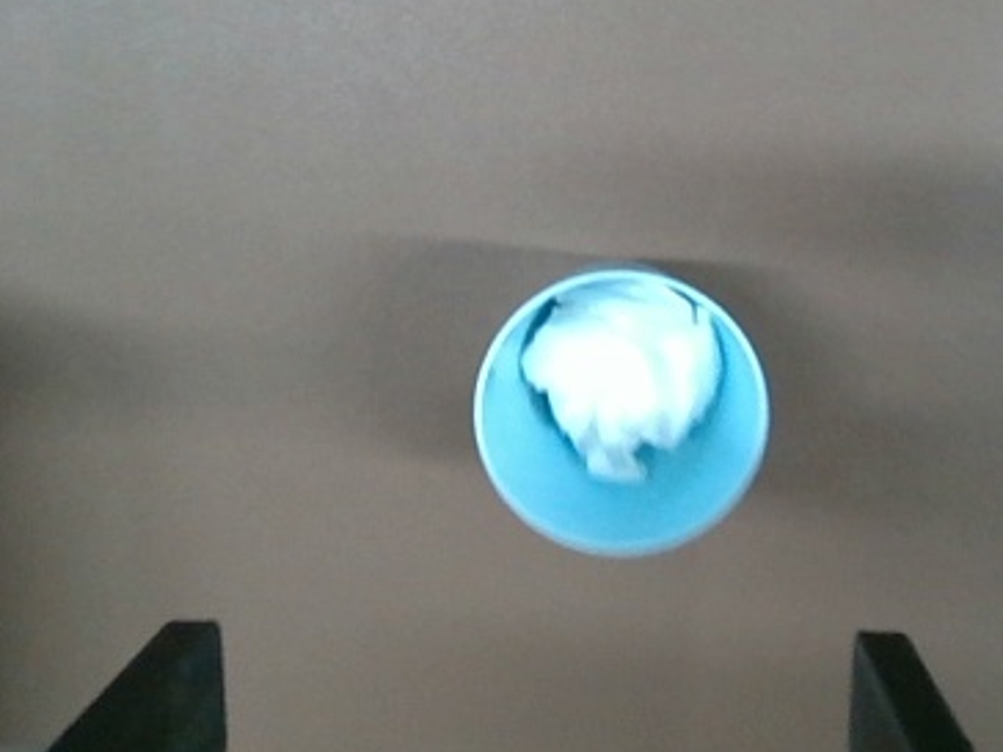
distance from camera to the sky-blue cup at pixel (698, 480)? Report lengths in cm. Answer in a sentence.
The camera is separated from the sky-blue cup at pixel (698, 480) by 30.5 cm.
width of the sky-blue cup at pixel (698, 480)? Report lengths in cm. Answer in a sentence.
The real-world width of the sky-blue cup at pixel (698, 480) is close to 8.3 cm.
